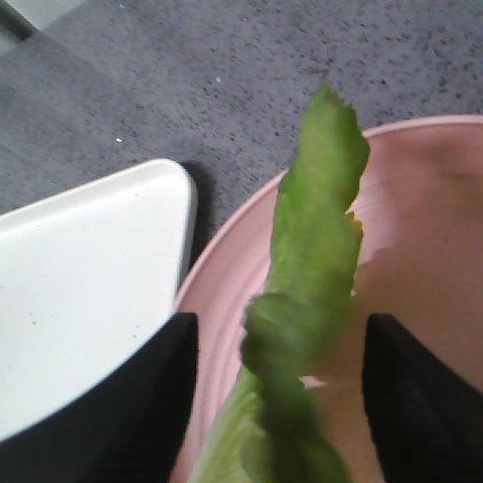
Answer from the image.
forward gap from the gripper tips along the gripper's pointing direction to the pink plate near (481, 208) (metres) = 0.06
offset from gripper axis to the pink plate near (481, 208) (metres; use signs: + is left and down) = -0.07, -0.01
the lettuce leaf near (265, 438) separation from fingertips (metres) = 0.02
